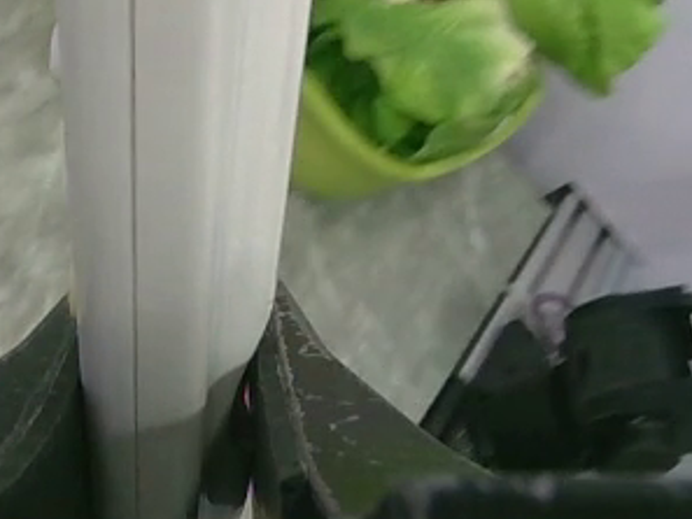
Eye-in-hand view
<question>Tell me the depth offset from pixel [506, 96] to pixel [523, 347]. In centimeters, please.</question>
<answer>Taking pixel [506, 96] as the reference, pixel [523, 347] is farther away by 9.6 centimeters.</answer>
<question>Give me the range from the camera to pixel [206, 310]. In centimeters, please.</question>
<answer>Seen from the camera, pixel [206, 310] lies at a depth of 8.9 centimeters.</answer>
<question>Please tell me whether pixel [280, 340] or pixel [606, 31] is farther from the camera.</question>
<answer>Between pixel [606, 31] and pixel [280, 340], the one that lies farther from the camera is pixel [606, 31].</answer>
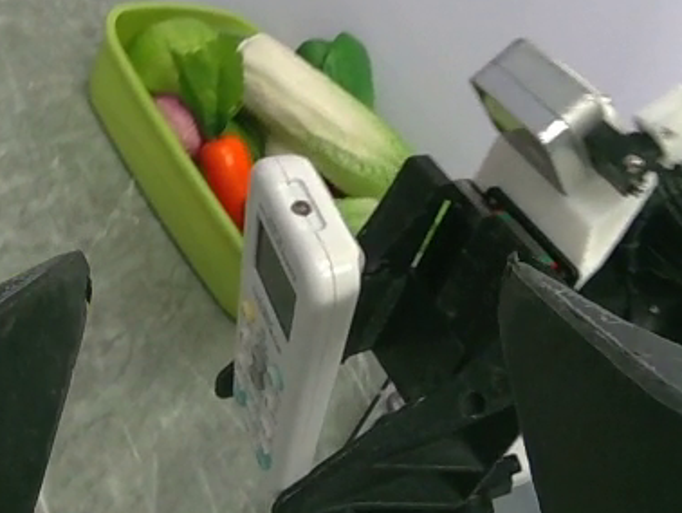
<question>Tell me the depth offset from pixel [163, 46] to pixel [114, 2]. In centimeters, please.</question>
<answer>Taking pixel [163, 46] as the reference, pixel [114, 2] is farther away by 13.3 centimeters.</answer>
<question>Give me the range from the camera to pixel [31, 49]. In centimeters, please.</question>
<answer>Seen from the camera, pixel [31, 49] lies at a depth of 63.6 centimeters.</answer>
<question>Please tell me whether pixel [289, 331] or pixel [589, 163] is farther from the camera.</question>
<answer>Between pixel [589, 163] and pixel [289, 331], the one that lies farther from the camera is pixel [589, 163].</answer>
